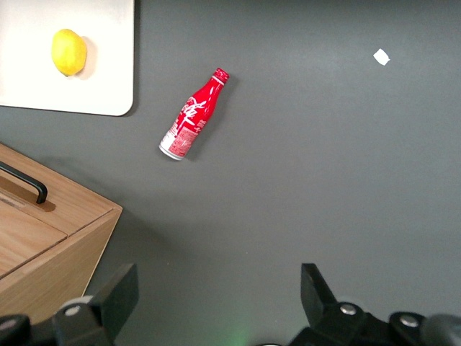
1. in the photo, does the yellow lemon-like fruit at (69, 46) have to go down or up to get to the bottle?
down
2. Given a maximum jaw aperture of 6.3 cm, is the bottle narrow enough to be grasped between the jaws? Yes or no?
yes
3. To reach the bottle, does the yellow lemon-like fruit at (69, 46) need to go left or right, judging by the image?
right
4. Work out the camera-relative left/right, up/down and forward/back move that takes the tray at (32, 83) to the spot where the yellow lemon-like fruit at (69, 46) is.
11.2 cm to the right, 4.7 cm up, 6.2 cm back
